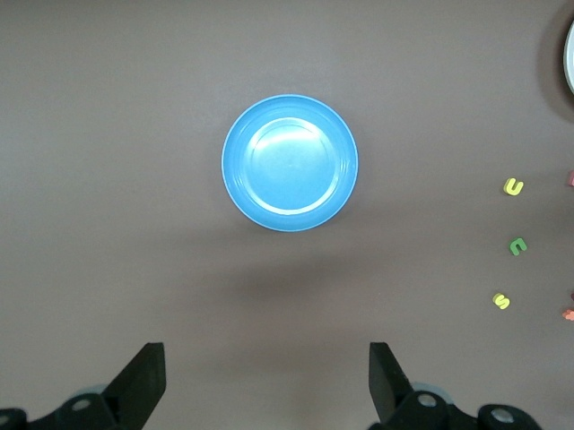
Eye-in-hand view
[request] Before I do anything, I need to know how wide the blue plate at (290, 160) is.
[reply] 19.6 cm.
